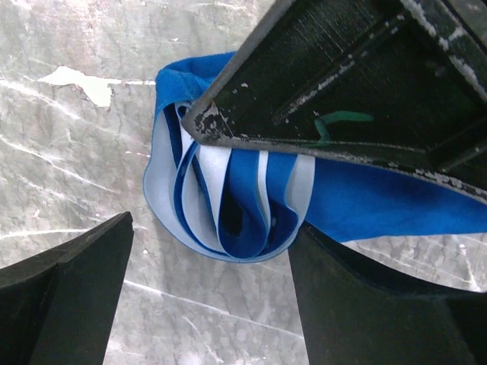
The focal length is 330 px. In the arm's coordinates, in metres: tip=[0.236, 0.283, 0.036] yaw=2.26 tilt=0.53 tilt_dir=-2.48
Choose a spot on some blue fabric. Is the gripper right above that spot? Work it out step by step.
Blue fabric: pixel (371, 203)
Going straight down, the gripper lands at: (207, 222)
Gap right in the image ~ 0.078 m
Gap up in the image ~ 0.006 m
Image right, in the arm's axes = (cos(yaw), sin(yaw)) = (cos(2.26), sin(2.26)) = (-0.636, 0.772)
Image up, in the arm's axes = (-sin(yaw), cos(yaw)) = (-0.772, -0.636)
Move = gap right * image right + gap up * image up = 0.078 * (-0.636, 0.772) + 0.006 * (-0.772, -0.636) = (-0.054, 0.056) m
New position = tip + move = (0.236, 0.283) + (-0.054, 0.056) = (0.182, 0.339) m
Distance to move = sqrt((-0.054)**2 + 0.056**2) = 0.078 m
Lined up (within 0.02 m)? 0.078 >= 0.02, so no
